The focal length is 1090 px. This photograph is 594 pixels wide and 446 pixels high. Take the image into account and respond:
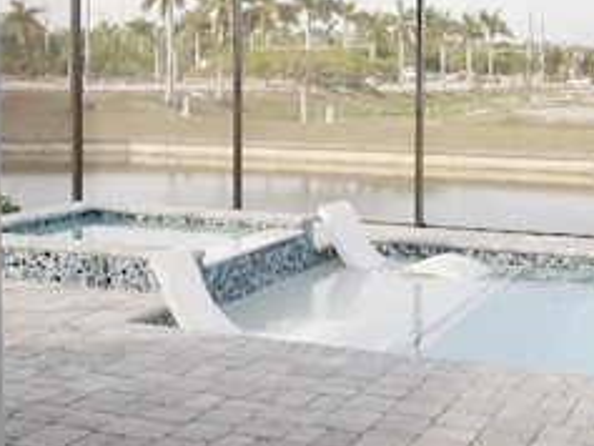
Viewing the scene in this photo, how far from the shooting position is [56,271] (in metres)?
8.94

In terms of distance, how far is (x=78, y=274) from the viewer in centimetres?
880

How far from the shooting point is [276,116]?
26588 millimetres

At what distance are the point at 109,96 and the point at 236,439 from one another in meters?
13.1

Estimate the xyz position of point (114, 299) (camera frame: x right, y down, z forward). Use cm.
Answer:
(-130, 53, 779)

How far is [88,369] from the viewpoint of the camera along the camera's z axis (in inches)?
236

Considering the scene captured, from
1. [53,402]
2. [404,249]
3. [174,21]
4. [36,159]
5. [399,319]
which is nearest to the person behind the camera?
[53,402]

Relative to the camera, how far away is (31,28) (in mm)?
13669

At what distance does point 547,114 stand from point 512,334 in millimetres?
16288

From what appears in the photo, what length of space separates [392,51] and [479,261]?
13.9 metres

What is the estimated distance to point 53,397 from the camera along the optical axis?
5.49m

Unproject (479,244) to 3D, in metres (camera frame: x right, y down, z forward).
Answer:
(1.63, 0.18, 9.89)

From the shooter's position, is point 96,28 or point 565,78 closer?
point 96,28

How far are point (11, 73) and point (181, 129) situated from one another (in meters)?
6.63

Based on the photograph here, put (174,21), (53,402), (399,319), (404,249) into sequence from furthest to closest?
(174,21), (404,249), (399,319), (53,402)

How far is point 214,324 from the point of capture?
24.5 ft

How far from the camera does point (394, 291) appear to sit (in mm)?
9394

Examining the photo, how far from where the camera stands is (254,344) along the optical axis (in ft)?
21.9

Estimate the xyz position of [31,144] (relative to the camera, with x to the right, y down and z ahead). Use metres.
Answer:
(-3.12, -0.93, 12.73)

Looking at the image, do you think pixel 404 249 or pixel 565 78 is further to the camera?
pixel 565 78

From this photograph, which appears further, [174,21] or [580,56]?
[580,56]

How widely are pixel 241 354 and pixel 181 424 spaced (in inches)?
51.9

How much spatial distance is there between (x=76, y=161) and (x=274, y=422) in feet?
24.3
